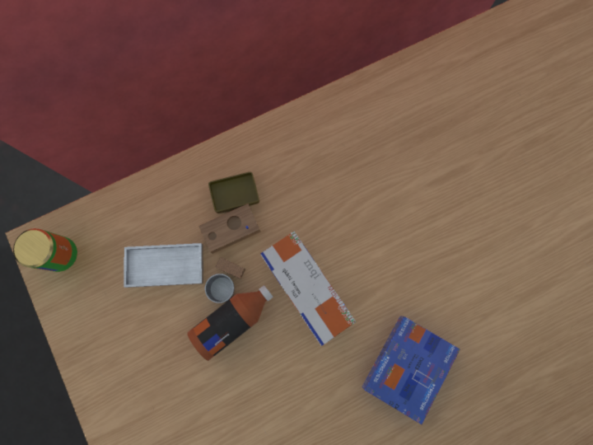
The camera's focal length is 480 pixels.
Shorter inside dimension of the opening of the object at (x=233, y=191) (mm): 62 mm
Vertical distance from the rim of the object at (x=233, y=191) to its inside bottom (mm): 18 mm
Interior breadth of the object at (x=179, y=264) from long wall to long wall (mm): 73 mm
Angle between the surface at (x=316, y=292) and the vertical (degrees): 90 degrees
